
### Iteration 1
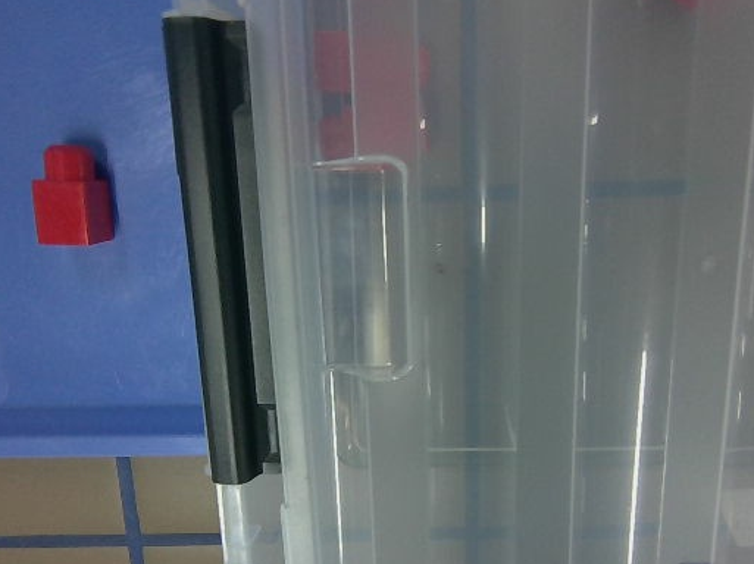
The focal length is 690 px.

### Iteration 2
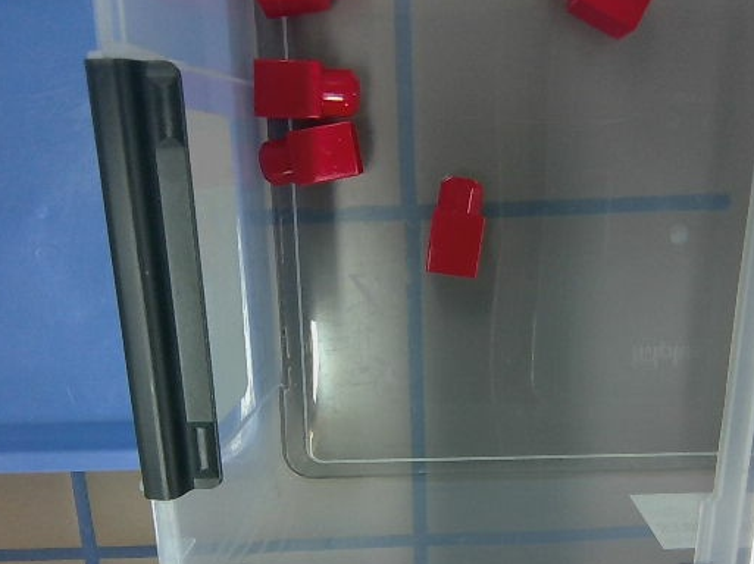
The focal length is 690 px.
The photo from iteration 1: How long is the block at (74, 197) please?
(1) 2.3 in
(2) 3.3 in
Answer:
1
